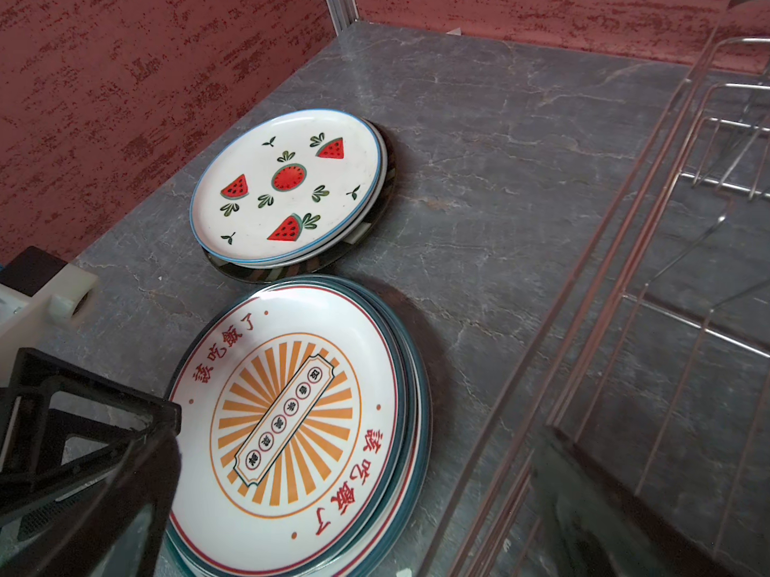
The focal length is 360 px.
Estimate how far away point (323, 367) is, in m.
0.27
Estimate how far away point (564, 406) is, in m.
0.23
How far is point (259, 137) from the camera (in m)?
0.44
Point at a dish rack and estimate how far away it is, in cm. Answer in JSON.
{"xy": [695, 363], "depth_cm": 21.9}
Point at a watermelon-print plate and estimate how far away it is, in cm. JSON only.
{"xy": [287, 186], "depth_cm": 38.4}
